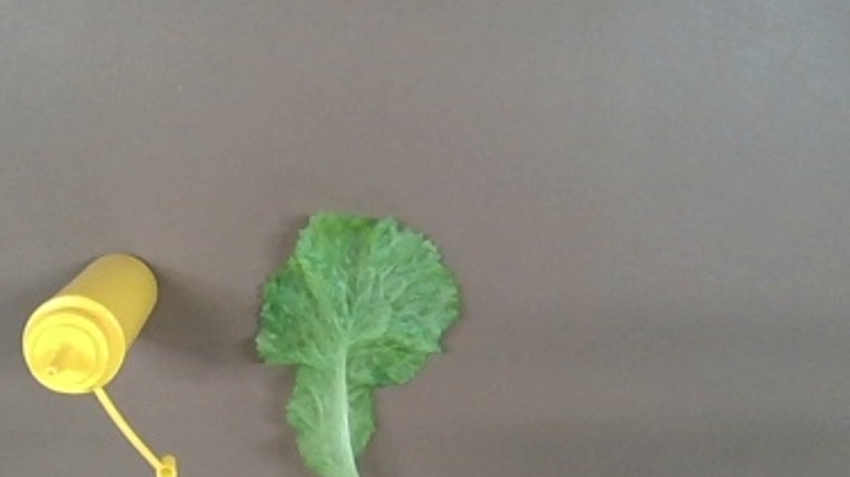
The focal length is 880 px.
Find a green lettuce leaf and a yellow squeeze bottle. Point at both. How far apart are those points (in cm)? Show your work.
Green lettuce leaf: pixel (362, 300), depth ≈ 53.2 cm
Yellow squeeze bottle: pixel (80, 335), depth ≈ 39.9 cm
Offset across the image ≈ 13.6 cm
Depth offset = 53.2 − 39.9 = 13.3 cm
Distance = √(offset across the image² + depth offset²) = √(13.6² + 13.3²) = 19.0 cm
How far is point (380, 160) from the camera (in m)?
0.53
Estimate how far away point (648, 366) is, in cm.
56.1
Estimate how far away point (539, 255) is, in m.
0.55
